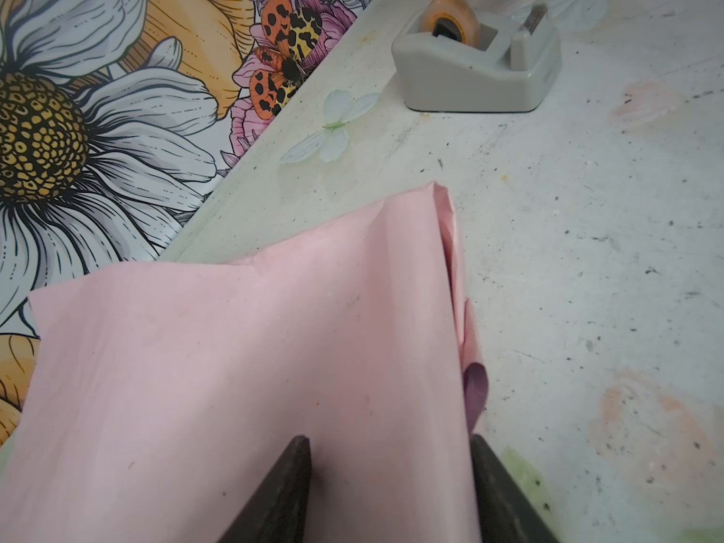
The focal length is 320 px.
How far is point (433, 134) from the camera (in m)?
0.257
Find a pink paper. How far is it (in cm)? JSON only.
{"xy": [316, 338], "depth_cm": 11.4}
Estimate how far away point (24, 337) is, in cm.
32.4
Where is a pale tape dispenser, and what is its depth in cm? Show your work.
Pixel: (474, 61)
Edges: (392, 54), (560, 57)
Span in the image = sqrt((560 - 392)^2 + (57 - 54)^2) = 168 px
True span ≈ 12.2 cm
Depth = focal length * true span / span in the image = 320 * 12.2 / 168 = 23.2 cm
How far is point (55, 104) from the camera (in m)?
0.289
